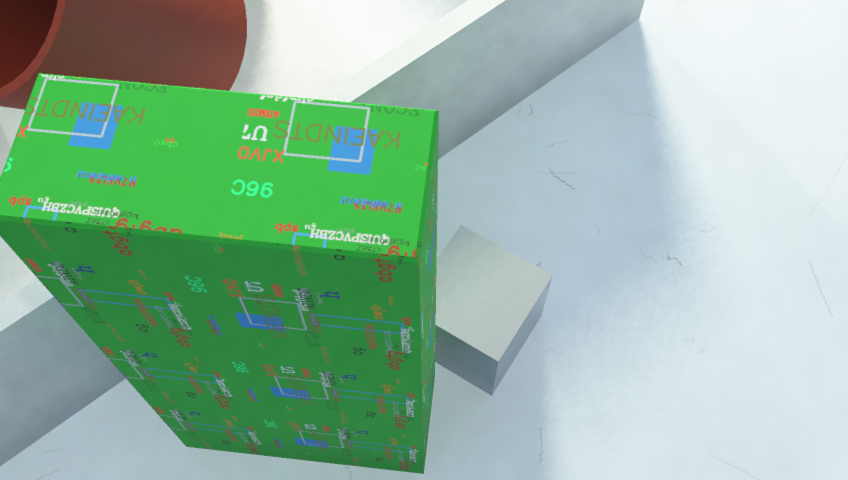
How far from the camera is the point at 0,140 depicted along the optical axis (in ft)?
1.284

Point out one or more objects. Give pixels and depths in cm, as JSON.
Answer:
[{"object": "cube", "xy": [484, 307], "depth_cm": 32.0}]

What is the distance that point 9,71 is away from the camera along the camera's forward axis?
1.030 feet

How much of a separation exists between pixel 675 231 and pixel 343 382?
178 mm

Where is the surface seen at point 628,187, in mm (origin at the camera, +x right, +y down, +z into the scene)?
(83, -21, 383)

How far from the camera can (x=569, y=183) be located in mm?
384

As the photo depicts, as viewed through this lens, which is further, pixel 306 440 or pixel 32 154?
pixel 306 440

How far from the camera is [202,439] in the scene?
1.059ft

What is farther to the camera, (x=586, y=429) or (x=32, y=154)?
(x=586, y=429)

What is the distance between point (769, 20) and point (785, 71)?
0.028m

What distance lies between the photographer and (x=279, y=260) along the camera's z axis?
18.5cm

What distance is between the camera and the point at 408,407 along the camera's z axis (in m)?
0.262

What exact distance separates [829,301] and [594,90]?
127mm

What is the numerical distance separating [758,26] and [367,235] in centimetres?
30.2

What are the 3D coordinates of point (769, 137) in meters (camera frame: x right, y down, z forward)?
(0.143, -0.043, 0.394)

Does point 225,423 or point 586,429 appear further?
point 586,429

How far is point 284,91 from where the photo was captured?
0.402 m

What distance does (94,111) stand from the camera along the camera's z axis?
19.4 cm
